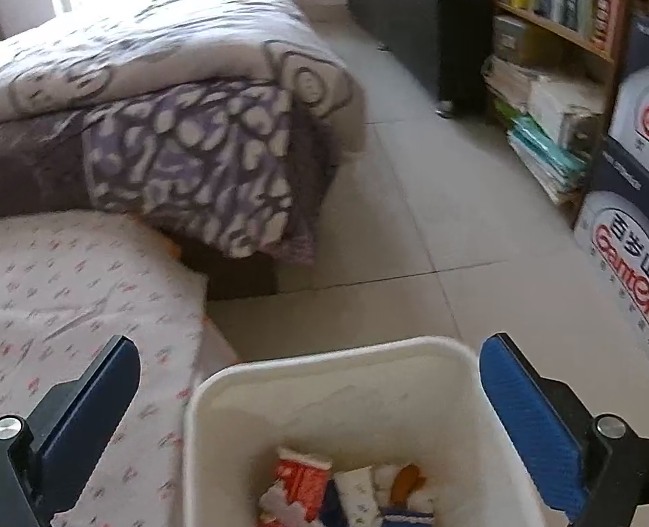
whats closer to the camera the bed at (x=74, y=120) or the white bin at (x=204, y=461)
Answer: white bin
whats closer to the camera the spot at (x=157, y=302) or the spot at (x=478, y=41)
Answer: spot at (x=157, y=302)
whats closer to the camera the spot at (x=385, y=118) or the spot at (x=203, y=328)
Answer: spot at (x=203, y=328)
